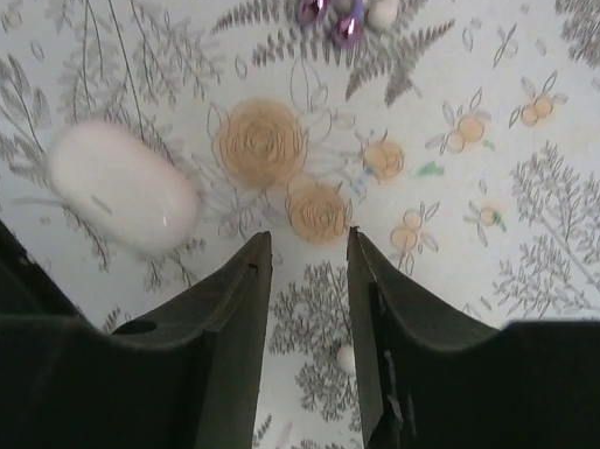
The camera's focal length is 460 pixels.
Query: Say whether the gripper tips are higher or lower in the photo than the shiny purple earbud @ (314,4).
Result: Lower.
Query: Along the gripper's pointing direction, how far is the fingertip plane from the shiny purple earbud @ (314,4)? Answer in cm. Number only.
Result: 10.4
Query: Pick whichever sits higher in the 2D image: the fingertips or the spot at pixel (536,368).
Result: The fingertips.
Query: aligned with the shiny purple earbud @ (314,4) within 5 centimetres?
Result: Yep.
